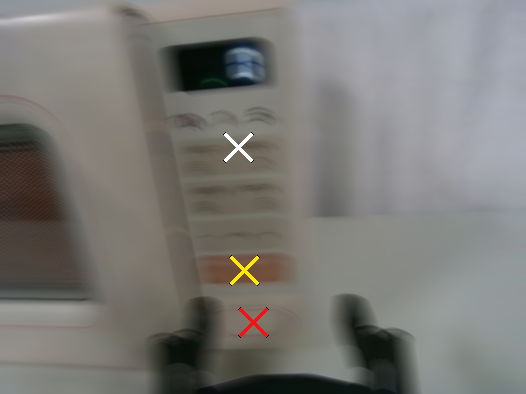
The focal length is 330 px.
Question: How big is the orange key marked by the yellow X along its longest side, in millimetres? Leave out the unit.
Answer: 59

